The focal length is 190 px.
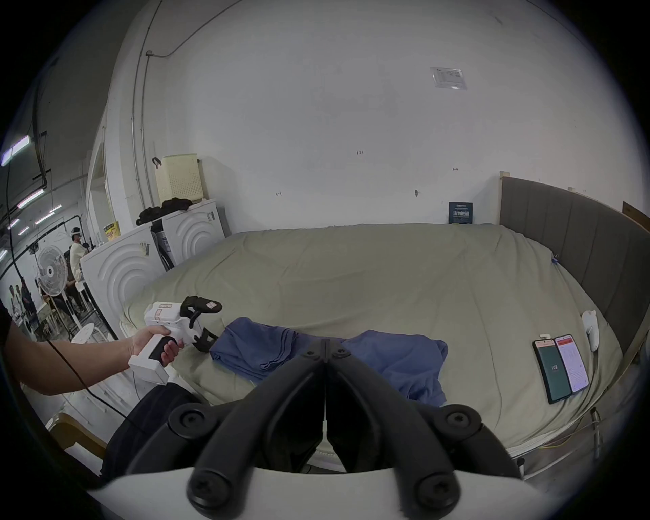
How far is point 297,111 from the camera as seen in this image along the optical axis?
3.530 feet

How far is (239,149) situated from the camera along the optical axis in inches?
52.26

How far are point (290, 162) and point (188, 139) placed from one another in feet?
4.326

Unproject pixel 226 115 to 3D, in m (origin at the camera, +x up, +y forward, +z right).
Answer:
(1.246, 1.210, -0.849)

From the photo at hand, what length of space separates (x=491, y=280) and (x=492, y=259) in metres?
0.154

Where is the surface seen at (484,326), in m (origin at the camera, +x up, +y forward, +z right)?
(-0.153, 0.328, 0.369)

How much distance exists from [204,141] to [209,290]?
160.5 centimetres

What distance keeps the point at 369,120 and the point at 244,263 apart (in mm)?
1125

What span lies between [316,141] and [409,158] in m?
0.622

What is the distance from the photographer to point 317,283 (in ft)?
2.024

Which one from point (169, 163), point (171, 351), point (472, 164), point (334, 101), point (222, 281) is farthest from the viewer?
point (169, 163)

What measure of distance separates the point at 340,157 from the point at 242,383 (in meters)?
1.277

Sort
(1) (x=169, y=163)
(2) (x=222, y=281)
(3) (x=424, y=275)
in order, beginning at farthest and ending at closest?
(1) (x=169, y=163)
(2) (x=222, y=281)
(3) (x=424, y=275)

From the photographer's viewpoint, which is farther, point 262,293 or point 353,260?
point 353,260

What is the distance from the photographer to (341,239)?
971 millimetres

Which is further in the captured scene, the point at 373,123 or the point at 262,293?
the point at 373,123

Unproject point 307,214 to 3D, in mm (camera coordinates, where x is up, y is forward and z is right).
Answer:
(342, 1400, -129)

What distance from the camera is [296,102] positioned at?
104.3 cm

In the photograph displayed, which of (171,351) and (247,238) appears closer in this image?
(171,351)

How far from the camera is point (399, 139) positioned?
98.9 cm

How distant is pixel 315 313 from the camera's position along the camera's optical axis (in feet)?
1.594

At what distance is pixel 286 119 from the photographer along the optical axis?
44.20 inches

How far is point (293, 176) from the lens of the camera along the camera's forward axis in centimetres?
130.7
